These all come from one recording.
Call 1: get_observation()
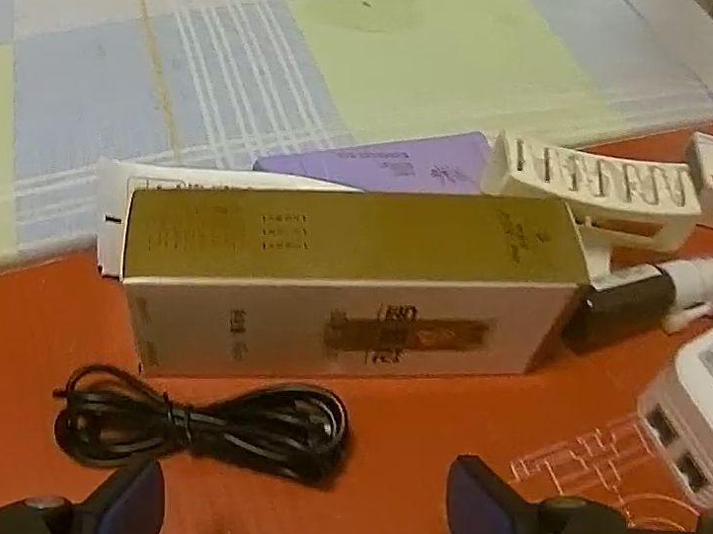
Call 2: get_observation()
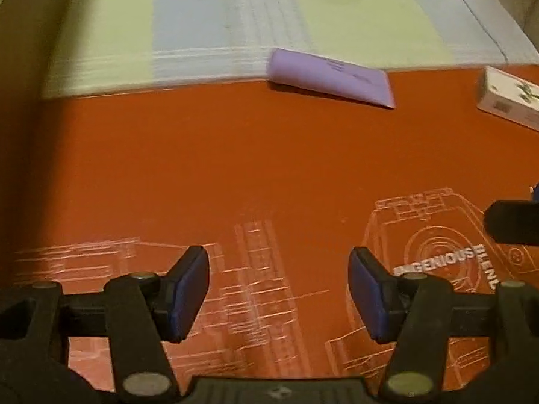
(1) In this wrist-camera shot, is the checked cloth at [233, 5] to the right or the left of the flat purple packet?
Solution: left
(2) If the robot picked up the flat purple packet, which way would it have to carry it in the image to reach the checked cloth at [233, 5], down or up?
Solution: up
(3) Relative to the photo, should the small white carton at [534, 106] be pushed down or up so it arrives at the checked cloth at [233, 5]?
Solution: up
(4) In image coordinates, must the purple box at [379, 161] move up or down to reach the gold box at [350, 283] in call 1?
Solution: down
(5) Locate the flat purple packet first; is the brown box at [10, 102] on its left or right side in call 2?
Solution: left
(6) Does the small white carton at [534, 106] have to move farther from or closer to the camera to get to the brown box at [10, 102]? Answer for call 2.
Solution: closer
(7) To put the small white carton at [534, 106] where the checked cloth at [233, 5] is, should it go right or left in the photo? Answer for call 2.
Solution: left
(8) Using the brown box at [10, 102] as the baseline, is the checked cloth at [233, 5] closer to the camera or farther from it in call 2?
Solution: farther
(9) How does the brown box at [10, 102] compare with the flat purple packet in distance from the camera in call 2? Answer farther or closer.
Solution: closer
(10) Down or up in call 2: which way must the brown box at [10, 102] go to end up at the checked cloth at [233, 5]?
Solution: up
